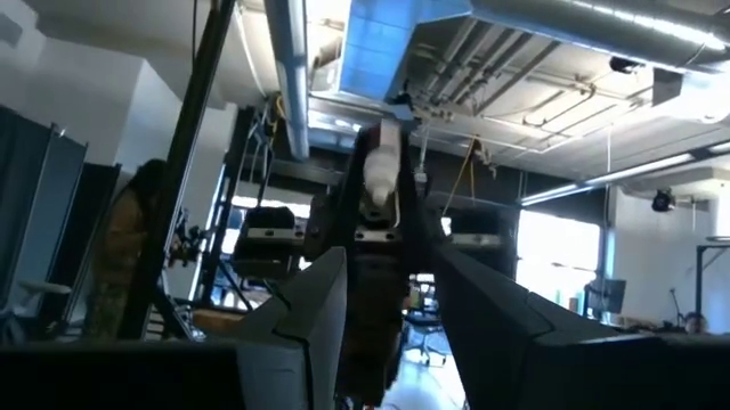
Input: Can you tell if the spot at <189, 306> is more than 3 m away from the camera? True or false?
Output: false
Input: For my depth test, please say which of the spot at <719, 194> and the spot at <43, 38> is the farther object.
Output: spot at <719, 194>
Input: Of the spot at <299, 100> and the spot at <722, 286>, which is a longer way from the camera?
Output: spot at <722, 286>
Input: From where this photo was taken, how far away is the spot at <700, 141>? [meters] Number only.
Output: 3.45
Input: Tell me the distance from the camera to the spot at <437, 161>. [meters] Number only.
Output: 4.69
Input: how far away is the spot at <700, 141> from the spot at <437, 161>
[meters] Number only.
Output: 2.56
